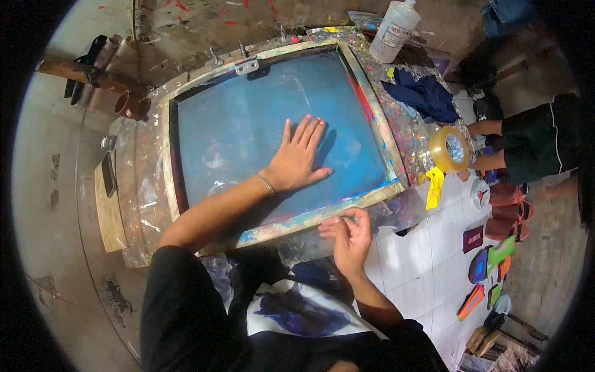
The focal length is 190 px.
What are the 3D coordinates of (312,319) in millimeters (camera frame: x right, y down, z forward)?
(13, 206, 239)

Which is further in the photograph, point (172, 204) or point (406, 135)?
point (406, 135)

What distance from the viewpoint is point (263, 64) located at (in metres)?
0.423

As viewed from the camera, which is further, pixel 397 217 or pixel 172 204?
pixel 397 217

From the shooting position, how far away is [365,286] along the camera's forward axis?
0.310 meters

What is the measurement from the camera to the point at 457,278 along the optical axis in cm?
106.2

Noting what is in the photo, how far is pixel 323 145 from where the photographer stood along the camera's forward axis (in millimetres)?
426

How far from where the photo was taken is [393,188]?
15.01 inches

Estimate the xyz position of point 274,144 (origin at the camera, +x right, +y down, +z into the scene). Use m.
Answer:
(-0.067, -0.092, 0.424)

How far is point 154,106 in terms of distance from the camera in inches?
17.15

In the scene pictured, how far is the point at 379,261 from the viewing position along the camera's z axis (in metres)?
1.066

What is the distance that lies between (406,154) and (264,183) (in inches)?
13.81

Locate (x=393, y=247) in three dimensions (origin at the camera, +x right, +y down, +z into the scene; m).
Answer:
(0.570, 0.400, 1.078)

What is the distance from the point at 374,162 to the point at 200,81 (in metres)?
0.502

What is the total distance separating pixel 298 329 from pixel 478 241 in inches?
71.77

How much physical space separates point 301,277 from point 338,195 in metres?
0.214

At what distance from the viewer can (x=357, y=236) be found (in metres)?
0.316

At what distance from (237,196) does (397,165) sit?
1.110ft

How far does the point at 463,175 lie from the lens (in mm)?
1097

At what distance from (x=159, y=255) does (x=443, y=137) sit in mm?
646
